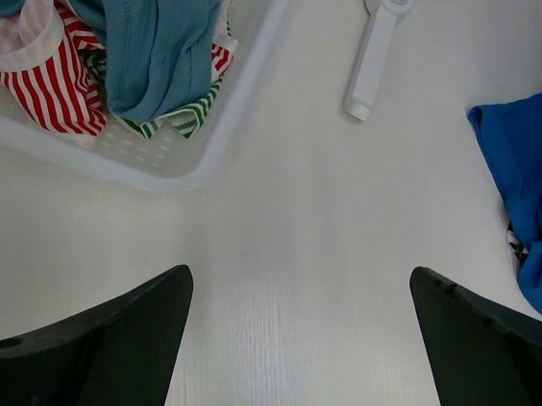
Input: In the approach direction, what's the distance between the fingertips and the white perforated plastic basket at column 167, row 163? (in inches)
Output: 7.8 inches
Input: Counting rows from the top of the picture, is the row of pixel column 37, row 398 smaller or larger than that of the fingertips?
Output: larger
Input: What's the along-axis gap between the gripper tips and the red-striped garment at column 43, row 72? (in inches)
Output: 6.8 inches
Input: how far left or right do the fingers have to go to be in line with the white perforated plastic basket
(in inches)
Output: left: 5.3 inches
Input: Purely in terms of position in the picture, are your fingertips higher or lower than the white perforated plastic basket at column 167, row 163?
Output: lower
